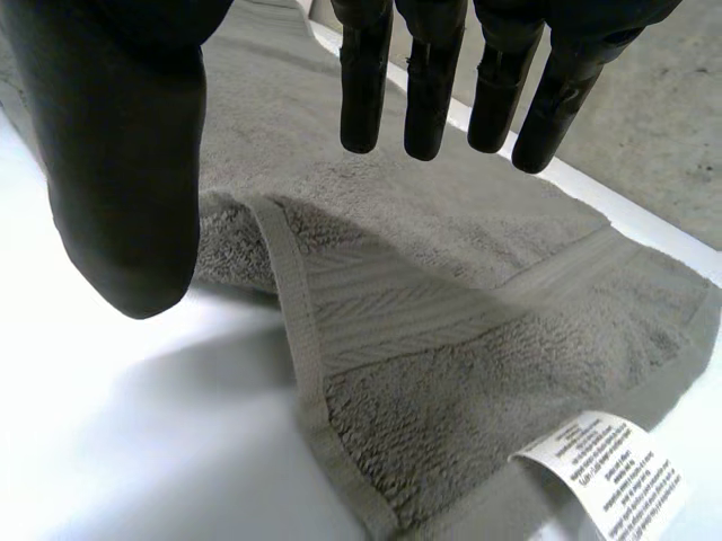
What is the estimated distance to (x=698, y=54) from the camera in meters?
0.533

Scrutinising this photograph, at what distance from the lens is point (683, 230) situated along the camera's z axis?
0.574 metres

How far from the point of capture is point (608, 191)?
0.612m

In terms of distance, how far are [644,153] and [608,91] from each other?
0.098 m

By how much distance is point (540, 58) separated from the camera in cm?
65.7

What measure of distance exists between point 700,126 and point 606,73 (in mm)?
136

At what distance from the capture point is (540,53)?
65.6 cm

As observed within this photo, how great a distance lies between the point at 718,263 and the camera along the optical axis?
1.698 ft

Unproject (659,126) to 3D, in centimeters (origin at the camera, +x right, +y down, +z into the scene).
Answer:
(39.3, -18.2, 57.2)

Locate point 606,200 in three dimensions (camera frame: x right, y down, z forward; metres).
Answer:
(0.325, -0.087, 0.576)

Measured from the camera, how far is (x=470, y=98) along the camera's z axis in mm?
737

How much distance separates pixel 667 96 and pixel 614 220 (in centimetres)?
19.0

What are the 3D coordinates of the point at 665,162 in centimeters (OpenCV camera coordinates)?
(40.2, -13.6, 57.5)

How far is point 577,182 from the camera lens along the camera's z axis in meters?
0.596

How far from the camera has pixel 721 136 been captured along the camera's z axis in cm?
53.3
